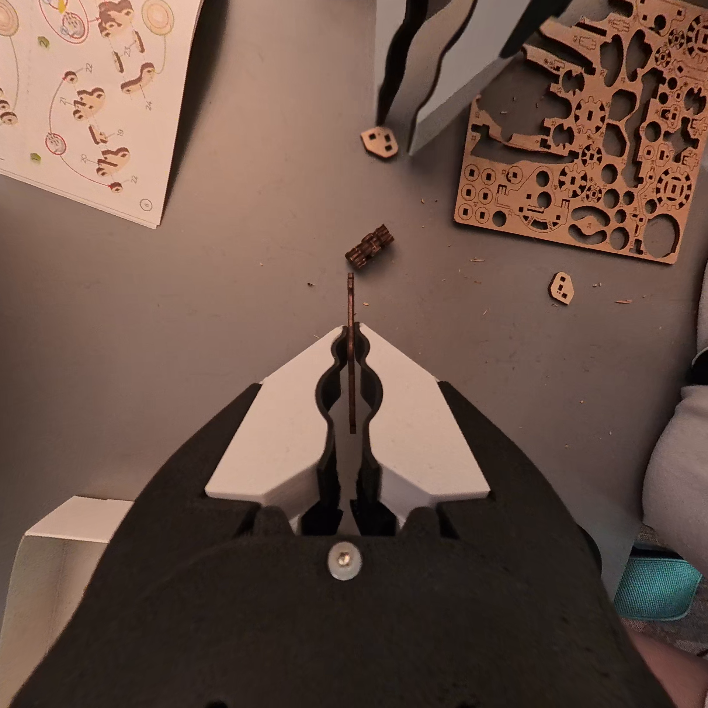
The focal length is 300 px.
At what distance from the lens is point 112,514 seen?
0.176 meters

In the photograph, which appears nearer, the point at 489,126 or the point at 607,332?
the point at 489,126

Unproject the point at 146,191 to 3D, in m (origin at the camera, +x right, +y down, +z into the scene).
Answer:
(-0.118, -0.092, 0.169)

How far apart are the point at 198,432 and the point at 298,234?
14.4 centimetres

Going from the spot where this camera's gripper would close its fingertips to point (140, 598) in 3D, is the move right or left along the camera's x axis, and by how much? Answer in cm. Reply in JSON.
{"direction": "left", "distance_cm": 3.3}

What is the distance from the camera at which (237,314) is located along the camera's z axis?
0.187 m

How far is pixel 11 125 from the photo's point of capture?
0.155 metres

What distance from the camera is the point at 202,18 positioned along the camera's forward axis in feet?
0.543

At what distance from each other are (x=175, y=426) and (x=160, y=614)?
168 mm

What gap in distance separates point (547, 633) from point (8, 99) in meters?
0.288

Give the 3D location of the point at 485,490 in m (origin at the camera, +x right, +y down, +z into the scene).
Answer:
(0.029, 0.030, 0.065)

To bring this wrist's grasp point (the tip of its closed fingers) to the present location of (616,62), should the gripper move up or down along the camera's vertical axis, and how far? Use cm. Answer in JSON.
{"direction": "up", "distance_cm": 18.3}

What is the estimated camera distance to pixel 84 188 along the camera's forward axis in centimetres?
16.6

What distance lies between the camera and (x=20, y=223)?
164 millimetres

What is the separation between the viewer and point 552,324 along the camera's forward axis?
0.219 metres

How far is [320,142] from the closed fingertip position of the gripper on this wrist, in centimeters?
12.1

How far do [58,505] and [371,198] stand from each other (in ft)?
0.901

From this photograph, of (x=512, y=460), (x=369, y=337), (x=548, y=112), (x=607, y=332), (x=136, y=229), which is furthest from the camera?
(x=607, y=332)

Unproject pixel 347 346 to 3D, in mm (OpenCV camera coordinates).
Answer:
(-3, -3, 128)

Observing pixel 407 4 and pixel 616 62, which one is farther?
pixel 616 62

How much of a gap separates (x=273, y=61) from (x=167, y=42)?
0.054 m

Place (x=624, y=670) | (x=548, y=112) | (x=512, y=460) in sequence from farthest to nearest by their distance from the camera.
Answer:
1. (x=548, y=112)
2. (x=512, y=460)
3. (x=624, y=670)

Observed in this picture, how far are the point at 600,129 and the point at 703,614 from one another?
6.684 feet

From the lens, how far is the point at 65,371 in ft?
0.579

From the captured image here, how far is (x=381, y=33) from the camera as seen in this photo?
0.144 meters

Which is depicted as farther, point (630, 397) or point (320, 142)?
point (630, 397)

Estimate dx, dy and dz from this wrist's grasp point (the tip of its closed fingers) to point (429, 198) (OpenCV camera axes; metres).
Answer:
(0.050, -0.088, 0.043)
